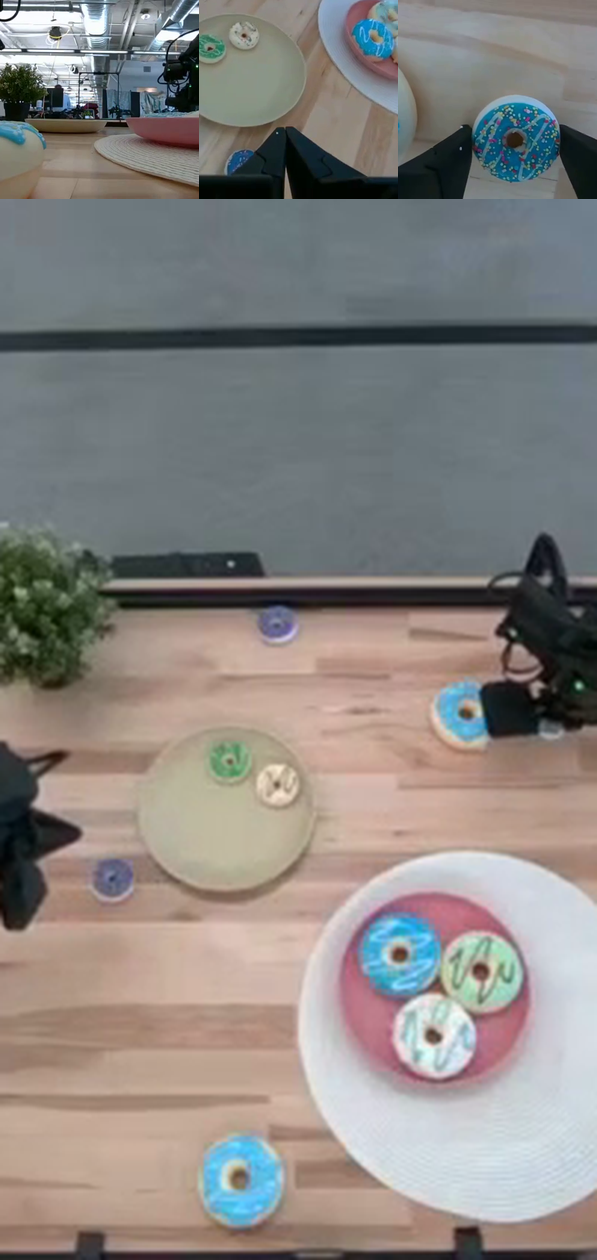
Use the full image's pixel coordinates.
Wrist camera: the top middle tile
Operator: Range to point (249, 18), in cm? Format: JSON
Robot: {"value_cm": 34.0}
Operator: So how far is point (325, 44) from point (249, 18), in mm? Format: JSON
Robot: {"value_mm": 148}
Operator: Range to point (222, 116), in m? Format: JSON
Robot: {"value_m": 0.260}
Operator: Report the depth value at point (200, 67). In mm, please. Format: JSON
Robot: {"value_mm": 287}
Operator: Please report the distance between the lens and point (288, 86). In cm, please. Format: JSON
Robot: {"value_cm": 31.8}
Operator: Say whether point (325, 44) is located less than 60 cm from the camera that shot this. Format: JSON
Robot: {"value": true}
